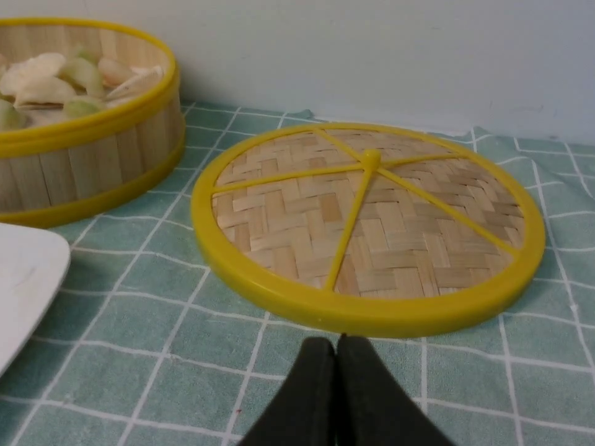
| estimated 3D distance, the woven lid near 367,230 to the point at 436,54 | 23.2 cm |
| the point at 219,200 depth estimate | 37.7 cm |
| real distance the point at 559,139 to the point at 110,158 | 40.6 cm |
